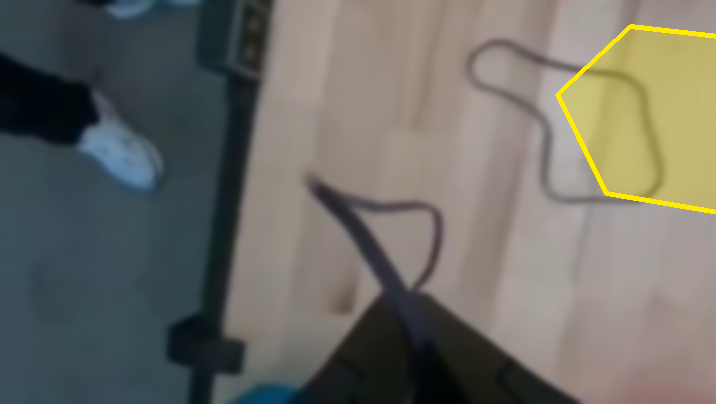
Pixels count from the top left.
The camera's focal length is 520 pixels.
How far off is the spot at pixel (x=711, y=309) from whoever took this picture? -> Roughly 32.4 cm from the viewpoint.
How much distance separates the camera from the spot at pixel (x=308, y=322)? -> 36.6 cm, roughly.
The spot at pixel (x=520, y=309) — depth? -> About 34.3 cm.
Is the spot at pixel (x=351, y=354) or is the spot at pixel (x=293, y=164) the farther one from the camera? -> The spot at pixel (x=293, y=164), by depth.
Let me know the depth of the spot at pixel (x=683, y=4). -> It's 31.7 cm away.
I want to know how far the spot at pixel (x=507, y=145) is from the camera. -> That's 33.8 cm.
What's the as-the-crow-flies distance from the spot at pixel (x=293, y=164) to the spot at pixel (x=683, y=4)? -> About 26.3 cm apart.
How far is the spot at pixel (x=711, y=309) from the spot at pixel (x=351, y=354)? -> Best guess: 33.9 cm.
